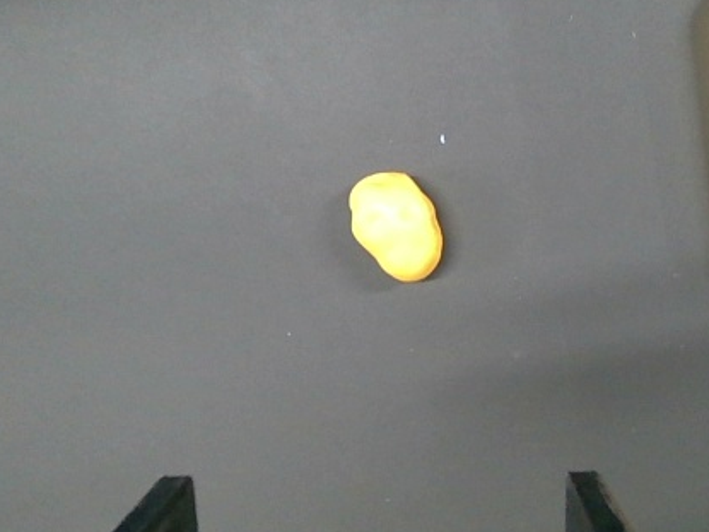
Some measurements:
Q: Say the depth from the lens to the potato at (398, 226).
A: Approximately 51.7 cm
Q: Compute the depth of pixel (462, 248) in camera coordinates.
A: Approximately 57.5 cm
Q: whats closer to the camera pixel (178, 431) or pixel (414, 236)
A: Pixel (414, 236)
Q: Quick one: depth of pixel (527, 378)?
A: Approximately 59.0 cm
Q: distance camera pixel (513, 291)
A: Approximately 57.7 cm
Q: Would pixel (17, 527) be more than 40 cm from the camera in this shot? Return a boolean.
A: True
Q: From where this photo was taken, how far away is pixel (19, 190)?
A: Approximately 61.4 cm
